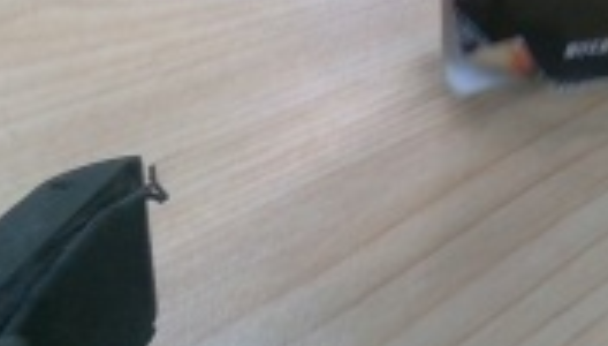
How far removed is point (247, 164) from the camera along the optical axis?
18.5 centimetres

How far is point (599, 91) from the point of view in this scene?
0.197 meters

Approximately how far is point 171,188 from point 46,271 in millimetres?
108

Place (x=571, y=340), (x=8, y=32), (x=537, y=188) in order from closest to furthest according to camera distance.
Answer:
(x=571, y=340), (x=537, y=188), (x=8, y=32)

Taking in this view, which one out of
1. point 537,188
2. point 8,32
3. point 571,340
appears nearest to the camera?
point 571,340

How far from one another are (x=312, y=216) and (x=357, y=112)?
0.032m

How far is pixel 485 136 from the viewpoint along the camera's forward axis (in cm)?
18.9

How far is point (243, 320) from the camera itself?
0.164 metres

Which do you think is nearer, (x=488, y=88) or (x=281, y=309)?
(x=281, y=309)

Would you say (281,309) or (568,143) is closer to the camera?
(281,309)

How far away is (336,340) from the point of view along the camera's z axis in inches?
6.37

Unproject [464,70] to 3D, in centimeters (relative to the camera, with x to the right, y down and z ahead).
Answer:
(4.0, -2.5, 18.3)

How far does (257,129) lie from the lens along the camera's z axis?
190 mm

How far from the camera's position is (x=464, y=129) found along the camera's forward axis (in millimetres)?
190

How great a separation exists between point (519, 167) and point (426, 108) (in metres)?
0.029

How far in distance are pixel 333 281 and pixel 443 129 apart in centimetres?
5.1

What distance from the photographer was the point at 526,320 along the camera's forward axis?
0.164m

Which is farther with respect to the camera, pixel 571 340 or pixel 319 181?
pixel 319 181

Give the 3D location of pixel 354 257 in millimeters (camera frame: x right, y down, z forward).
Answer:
(12, 19, 172)

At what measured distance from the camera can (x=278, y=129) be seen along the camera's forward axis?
0.190m

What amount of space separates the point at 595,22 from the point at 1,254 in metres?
0.133

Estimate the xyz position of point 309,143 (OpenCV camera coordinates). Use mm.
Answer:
(2, -7, 188)

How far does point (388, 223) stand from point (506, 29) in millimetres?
52
